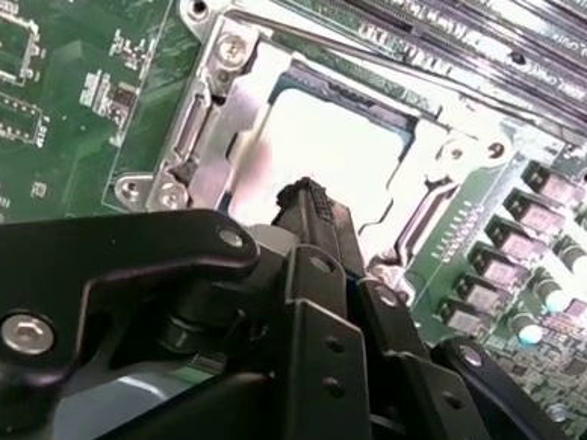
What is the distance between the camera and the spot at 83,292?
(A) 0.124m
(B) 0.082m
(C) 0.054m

B

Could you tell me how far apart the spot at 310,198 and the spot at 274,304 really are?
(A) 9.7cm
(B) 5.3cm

B

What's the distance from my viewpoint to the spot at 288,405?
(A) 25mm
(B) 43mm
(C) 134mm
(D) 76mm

D

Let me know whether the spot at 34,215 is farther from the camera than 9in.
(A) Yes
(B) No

B

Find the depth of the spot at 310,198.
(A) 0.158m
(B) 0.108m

A

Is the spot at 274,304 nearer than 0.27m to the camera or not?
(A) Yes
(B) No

A

